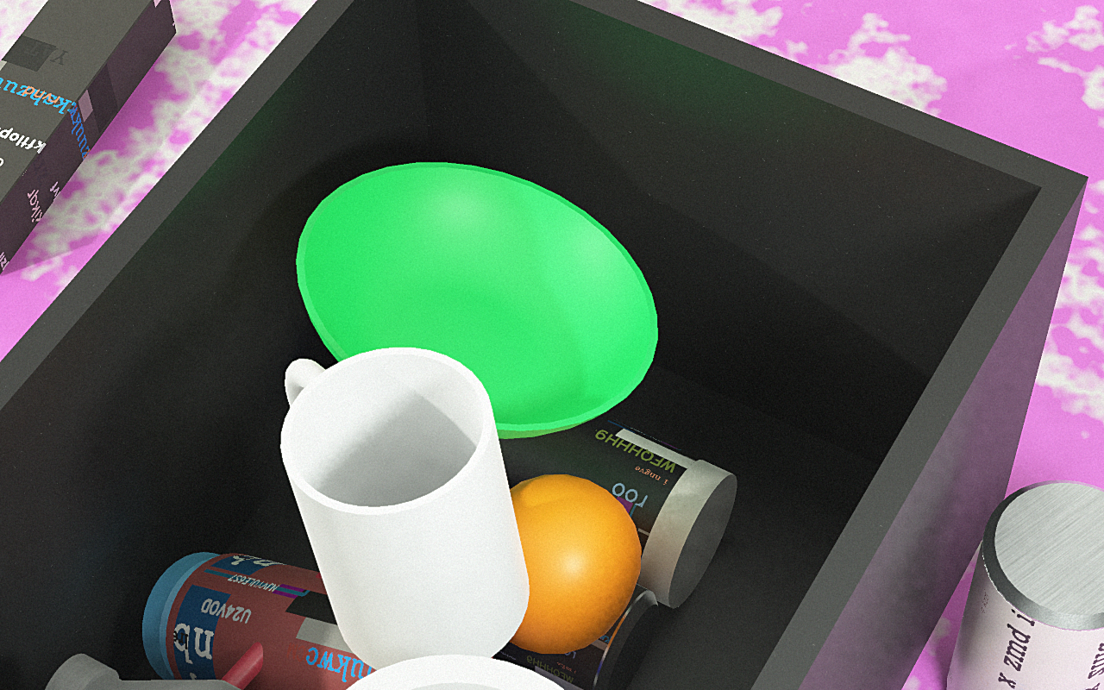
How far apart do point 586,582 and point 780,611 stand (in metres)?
0.148

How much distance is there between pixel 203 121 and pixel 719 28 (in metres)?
0.272

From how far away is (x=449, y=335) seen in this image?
0.896m

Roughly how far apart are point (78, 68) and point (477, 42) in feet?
0.900

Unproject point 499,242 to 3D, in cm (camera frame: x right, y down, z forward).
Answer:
(-2.1, -4.2, 92.6)

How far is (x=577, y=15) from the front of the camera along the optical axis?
0.897 meters

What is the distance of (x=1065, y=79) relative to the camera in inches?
45.64

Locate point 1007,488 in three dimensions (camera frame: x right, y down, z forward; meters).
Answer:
(0.204, 0.064, 1.014)

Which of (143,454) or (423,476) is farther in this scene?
(143,454)

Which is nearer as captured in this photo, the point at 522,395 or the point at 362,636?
the point at 362,636

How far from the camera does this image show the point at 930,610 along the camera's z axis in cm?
93.4

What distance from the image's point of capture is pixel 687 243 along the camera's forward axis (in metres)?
0.971

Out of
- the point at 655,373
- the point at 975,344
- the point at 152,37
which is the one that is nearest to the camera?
the point at 975,344

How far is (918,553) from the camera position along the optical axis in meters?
0.832

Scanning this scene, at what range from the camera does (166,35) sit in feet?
3.873

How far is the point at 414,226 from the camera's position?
916 mm

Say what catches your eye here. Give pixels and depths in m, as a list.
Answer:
- mug (421,548): 0.747 m

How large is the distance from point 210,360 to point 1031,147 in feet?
1.476
